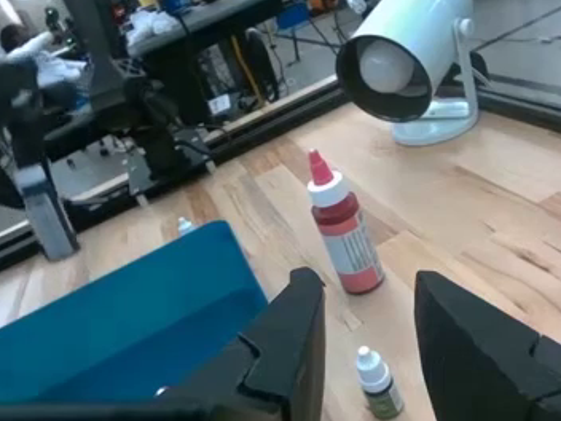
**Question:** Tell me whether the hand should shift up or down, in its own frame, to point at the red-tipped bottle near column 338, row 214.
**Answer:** Down.

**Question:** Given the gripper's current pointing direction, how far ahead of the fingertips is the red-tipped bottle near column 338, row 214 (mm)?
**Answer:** 247 mm.

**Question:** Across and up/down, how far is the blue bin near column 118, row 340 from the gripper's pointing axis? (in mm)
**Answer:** 187 mm to the left and 214 mm down.

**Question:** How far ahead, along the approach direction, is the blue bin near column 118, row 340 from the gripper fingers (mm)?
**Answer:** 279 mm.

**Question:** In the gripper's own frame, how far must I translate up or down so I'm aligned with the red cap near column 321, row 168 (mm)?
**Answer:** 51 mm down.

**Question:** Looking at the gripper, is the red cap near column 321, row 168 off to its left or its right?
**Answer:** Left.

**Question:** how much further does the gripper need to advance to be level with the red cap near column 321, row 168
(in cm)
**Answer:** 25.5 cm.

